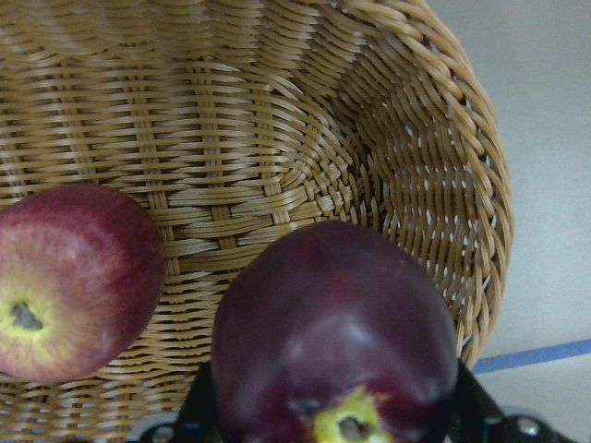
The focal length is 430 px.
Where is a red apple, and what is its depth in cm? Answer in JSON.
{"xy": [83, 249], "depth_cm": 15.3}
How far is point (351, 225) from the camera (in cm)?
14.4
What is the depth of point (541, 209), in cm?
25.5
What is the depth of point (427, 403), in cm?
11.3
